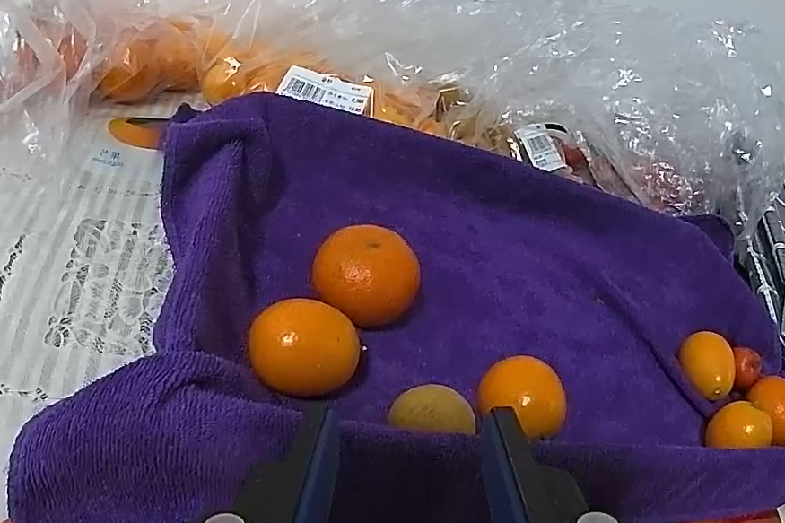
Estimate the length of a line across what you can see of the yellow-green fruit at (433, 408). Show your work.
True size ≈ 2.6 cm
Opposite edges: (391, 406), (472, 410)
Size in pixels = √((472 − 391)² + (410 − 406)²) = 81 px
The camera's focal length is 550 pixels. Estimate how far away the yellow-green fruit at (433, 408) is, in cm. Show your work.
Depth = focal length × true size ÷ size in pixels = 550 × 2.6 ÷ 81 = 17.7 cm
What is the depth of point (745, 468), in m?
0.189
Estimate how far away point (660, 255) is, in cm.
35.9
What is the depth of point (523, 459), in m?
0.093
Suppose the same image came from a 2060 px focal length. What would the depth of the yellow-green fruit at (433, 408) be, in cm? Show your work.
Depth = focal length × true size ÷ size in pixels = 2060 × 2.6 ÷ 81 = 66.1 cm
